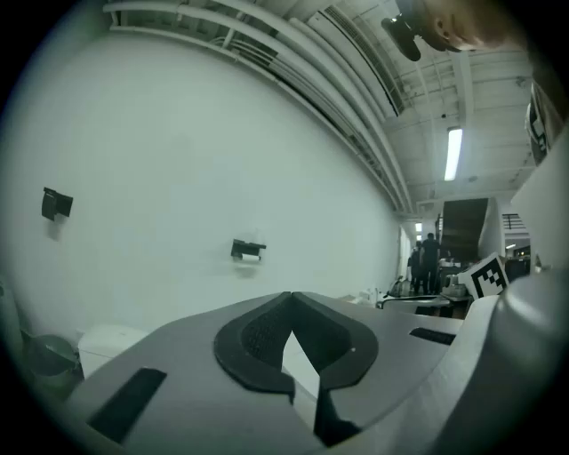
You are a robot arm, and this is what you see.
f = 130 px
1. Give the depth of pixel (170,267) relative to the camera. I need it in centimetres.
52.7 centimetres.
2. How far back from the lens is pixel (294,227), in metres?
1.029 metres.
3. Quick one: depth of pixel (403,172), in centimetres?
196.3 centimetres.
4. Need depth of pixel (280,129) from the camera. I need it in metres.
0.982 metres.
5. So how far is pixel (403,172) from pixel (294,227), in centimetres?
255.3 centimetres.
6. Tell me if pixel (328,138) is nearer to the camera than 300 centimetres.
Yes.
